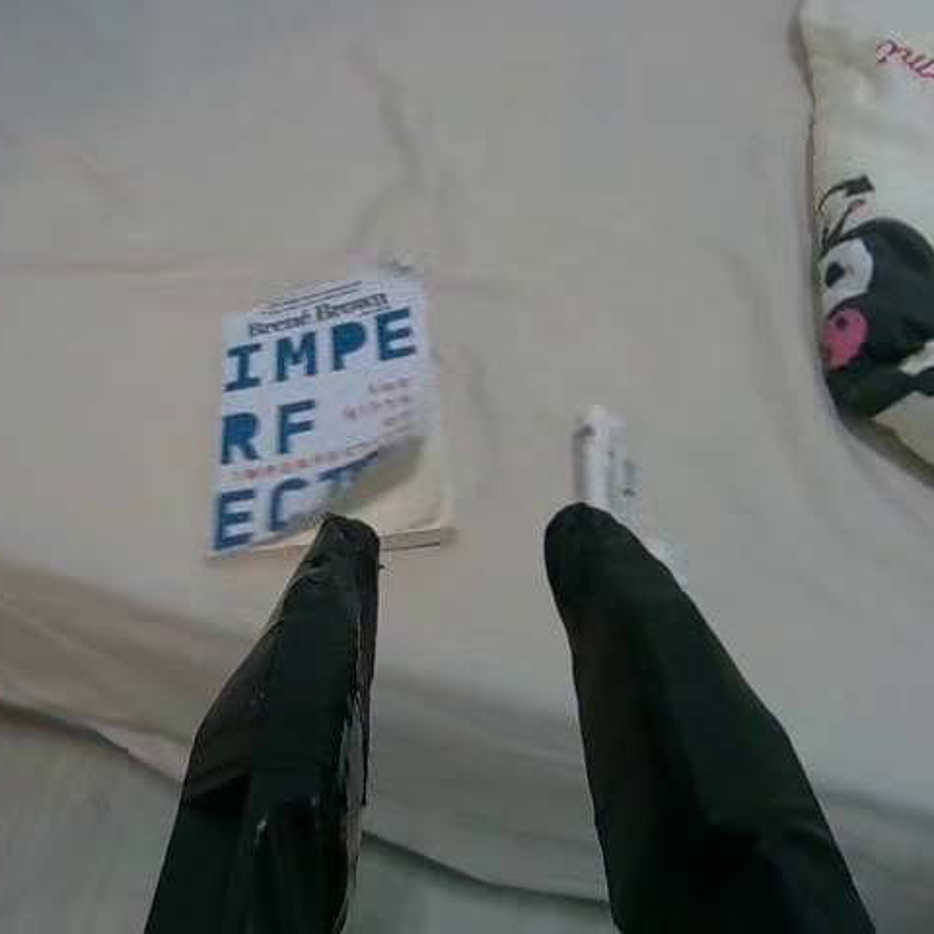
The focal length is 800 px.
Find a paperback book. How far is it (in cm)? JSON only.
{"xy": [322, 417], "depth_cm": 49.1}
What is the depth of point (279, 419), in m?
0.498
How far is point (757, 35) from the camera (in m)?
0.798
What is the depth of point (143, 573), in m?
0.459
